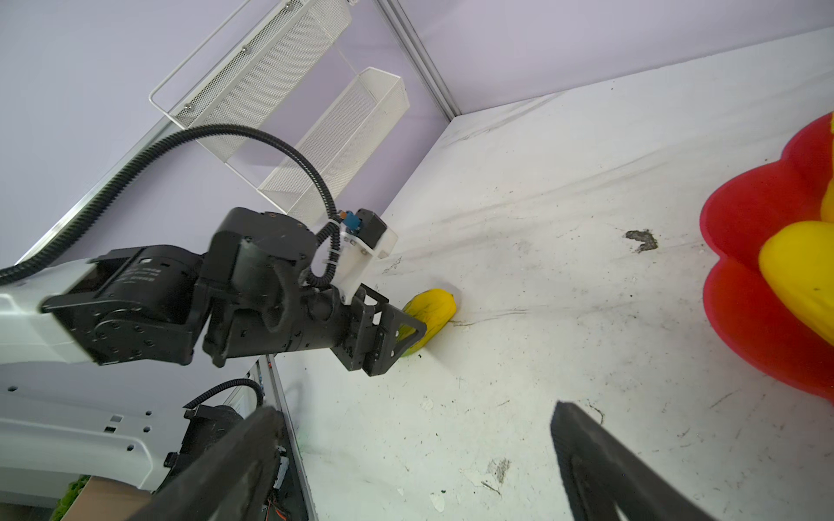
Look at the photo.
What lateral correction lines the TCP up with the red fruit bowl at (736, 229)?
(a) left: 24 cm
(b) right: 24 cm
-> b
How far past the fingertips, in the pointing direction, is the red fruit bowl?
(a) 6 cm
(b) 9 cm
(c) 20 cm
(d) 13 cm
-> d
